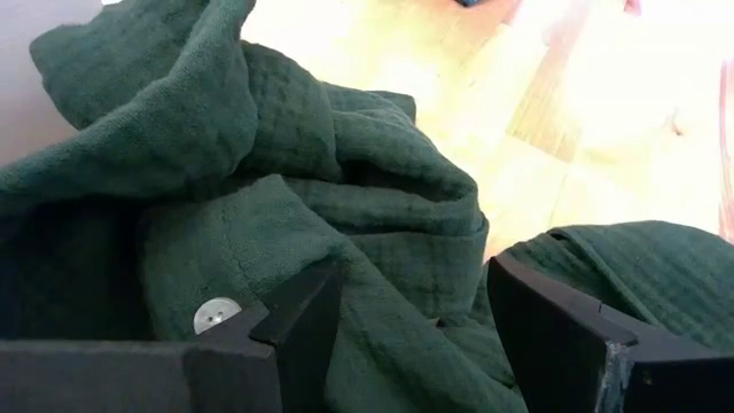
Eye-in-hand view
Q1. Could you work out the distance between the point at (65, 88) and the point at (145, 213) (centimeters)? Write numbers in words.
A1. Four centimetres.

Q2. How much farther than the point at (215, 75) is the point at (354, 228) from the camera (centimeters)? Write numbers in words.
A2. Three centimetres.

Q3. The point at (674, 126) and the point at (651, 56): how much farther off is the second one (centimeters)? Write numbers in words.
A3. Six centimetres.

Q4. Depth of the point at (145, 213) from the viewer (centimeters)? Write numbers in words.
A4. Eleven centimetres.

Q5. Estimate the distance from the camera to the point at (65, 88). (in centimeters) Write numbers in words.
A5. Eleven centimetres.

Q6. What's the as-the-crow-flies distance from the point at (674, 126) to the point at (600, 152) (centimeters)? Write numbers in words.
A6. Nine centimetres.

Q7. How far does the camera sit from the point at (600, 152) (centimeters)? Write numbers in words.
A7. Twenty-six centimetres.

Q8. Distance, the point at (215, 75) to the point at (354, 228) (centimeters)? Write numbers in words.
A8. Six centimetres.

